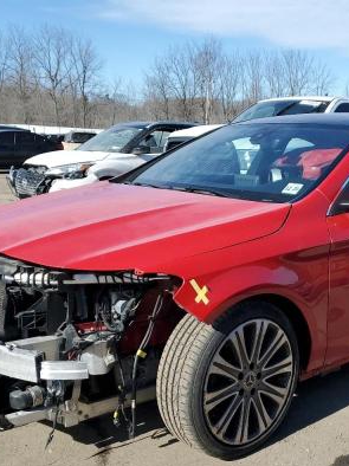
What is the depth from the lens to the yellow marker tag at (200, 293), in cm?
270.9
